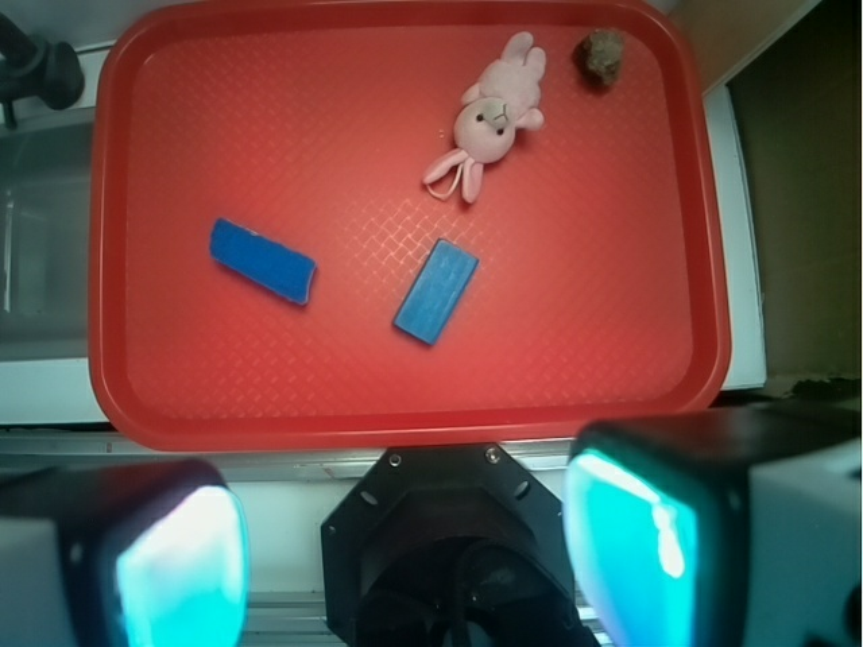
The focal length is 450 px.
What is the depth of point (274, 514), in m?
0.283
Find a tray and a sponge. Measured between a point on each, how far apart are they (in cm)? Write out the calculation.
Tray: at (406, 419), depth ≈ 27.5 cm
Sponge: at (263, 260), depth ≈ 27.7 cm
Difference in the image plane ≈ 13.3 cm
Depth difference = 27.7 - 27.5 = 0.2 cm
Distance = √(difference in the image plane² + depth difference²) = √(13.3² + 0.2²) = 13.3 cm
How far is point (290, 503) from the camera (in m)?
0.284
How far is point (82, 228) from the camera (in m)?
0.296
